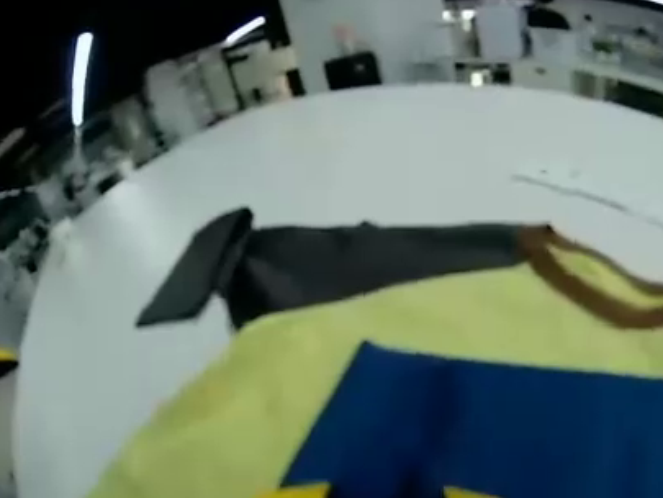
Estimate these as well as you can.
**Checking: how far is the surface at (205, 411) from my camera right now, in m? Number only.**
0.170

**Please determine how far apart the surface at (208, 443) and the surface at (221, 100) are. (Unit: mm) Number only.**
5886

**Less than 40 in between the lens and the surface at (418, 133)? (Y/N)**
Y

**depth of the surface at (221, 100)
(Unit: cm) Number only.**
512.8

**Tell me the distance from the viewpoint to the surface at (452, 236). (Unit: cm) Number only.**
24.0

